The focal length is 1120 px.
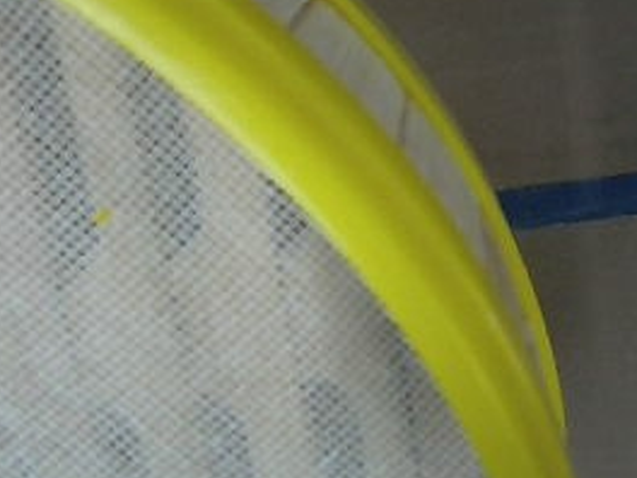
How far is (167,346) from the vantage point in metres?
0.17

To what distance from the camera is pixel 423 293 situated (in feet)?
0.38

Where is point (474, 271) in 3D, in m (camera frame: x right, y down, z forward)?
(0.016, 0.003, 0.118)

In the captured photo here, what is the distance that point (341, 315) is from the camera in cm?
16.3

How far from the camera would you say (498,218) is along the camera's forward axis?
151 mm

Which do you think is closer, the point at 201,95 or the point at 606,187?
the point at 201,95

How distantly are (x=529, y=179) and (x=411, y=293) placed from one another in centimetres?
14.1

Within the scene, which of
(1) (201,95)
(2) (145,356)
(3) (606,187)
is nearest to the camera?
(1) (201,95)

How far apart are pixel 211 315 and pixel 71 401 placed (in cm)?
2.7

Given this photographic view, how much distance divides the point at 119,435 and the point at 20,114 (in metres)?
0.05

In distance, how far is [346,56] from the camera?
124 mm

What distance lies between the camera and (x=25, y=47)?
0.498 feet

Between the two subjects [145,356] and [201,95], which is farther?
[145,356]

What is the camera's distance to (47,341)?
0.573ft

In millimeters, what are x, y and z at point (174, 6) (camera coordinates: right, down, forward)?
(-13, -22, 107)

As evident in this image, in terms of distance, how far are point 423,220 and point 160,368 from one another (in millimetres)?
71

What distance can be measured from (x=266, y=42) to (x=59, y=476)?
9.8 cm

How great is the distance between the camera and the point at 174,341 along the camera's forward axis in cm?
17.2

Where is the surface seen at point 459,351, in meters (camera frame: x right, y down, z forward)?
(0.015, 0.012, 0.116)

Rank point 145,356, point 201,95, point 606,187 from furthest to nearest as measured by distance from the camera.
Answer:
point 606,187
point 145,356
point 201,95

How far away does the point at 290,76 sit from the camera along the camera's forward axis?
0.363 ft
